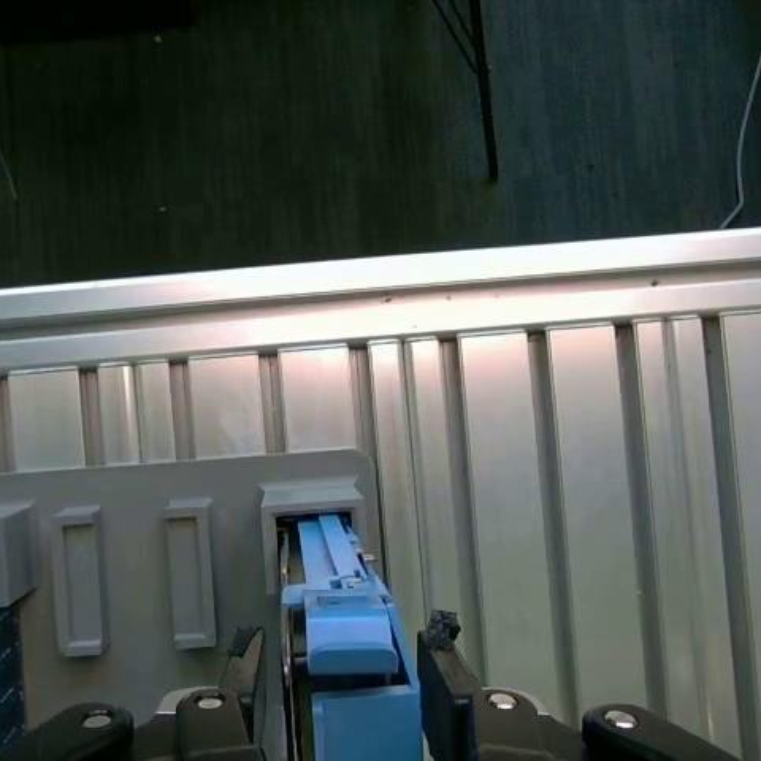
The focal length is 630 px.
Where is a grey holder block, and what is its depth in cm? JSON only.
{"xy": [75, 543], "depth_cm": 25.6}
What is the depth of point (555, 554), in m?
0.275
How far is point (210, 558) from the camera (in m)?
0.256
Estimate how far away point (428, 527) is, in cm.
27.4
